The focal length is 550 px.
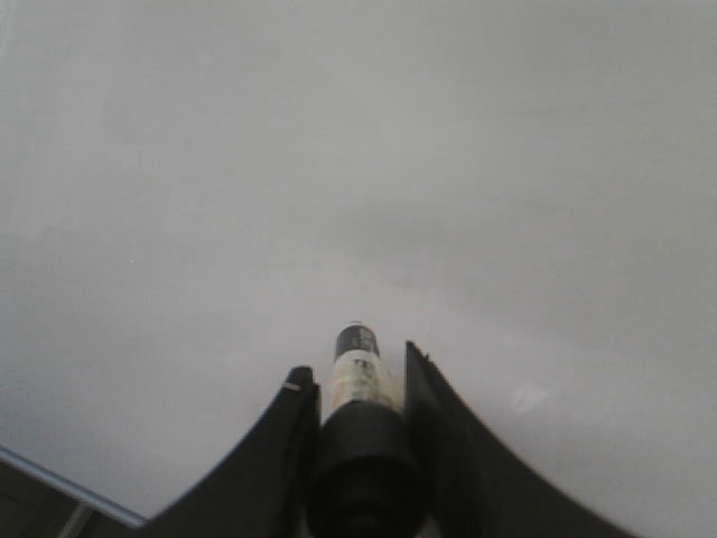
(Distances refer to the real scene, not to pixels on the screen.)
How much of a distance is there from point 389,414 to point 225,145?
0.22 m

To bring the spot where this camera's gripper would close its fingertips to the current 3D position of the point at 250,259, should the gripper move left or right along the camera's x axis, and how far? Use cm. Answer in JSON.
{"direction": "left", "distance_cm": 6.1}

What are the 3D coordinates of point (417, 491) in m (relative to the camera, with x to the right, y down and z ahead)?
(0.008, 0.030, 0.070)

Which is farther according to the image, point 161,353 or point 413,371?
point 161,353

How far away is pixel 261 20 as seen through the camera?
0.26m

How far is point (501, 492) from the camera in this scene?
69 millimetres

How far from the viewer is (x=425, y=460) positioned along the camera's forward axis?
0.08 metres

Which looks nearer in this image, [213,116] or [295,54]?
[295,54]

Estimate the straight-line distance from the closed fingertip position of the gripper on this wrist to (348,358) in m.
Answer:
0.01

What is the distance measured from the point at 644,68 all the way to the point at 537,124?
0.132 ft

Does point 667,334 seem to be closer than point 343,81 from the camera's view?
Yes

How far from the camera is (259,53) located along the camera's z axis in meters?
0.26

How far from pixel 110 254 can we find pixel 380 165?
20.1 cm

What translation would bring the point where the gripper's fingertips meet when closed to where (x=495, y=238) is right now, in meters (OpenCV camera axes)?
(0.059, -0.040, 0.125)

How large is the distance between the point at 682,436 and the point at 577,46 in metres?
0.17

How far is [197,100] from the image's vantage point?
0.28 metres

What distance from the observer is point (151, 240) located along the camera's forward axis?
0.33 meters

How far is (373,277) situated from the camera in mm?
275

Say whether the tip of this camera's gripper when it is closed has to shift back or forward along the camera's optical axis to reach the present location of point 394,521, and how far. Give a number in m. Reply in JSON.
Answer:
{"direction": "back", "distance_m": 0.053}

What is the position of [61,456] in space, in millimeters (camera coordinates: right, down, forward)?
(-253, 173, 479)

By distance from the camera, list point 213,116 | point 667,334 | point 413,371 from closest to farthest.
1. point 413,371
2. point 667,334
3. point 213,116

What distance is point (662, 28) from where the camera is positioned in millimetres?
192

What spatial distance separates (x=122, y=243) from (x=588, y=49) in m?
0.28

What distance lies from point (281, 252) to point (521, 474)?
232mm

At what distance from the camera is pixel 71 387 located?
43.1 cm

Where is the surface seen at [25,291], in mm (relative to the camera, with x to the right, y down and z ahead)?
(-244, 27, 412)

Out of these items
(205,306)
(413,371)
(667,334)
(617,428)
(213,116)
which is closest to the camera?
(413,371)
